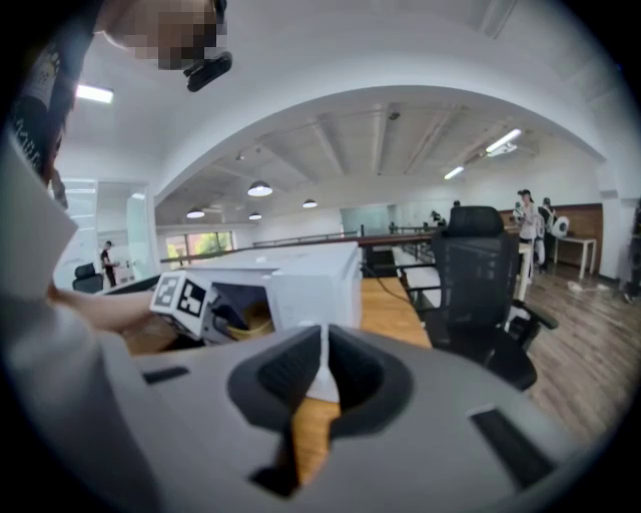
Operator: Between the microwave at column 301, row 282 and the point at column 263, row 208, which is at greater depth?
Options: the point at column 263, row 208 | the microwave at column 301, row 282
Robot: the point at column 263, row 208
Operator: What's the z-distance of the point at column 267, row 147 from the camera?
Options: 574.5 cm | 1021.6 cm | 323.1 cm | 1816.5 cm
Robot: 323.1 cm
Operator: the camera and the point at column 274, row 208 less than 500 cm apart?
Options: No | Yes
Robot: No
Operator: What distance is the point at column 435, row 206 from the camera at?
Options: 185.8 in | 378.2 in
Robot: 185.8 in
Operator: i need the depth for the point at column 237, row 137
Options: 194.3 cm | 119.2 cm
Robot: 119.2 cm
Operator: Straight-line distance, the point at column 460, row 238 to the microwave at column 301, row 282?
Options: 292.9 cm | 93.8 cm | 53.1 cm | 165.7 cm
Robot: 93.8 cm
